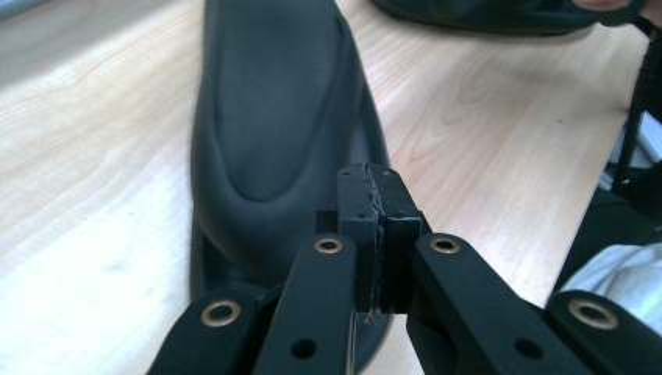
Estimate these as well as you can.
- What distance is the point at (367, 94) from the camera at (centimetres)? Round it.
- 23cm from the camera.
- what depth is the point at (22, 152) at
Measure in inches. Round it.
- About 7in.
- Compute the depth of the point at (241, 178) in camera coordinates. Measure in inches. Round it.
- Its depth is about 7in.
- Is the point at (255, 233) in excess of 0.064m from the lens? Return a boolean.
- true
